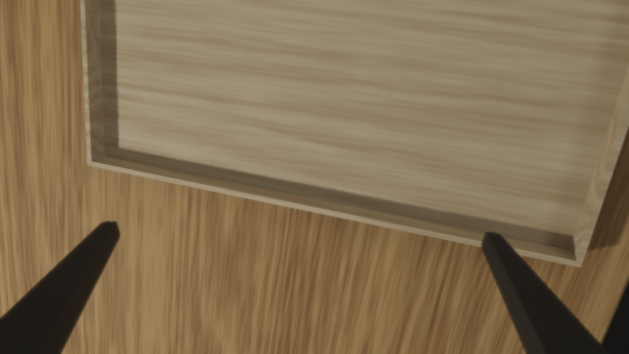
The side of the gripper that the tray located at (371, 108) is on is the right.
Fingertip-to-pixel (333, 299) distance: 6.2 in.
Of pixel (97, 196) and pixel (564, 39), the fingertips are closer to pixel (564, 39).
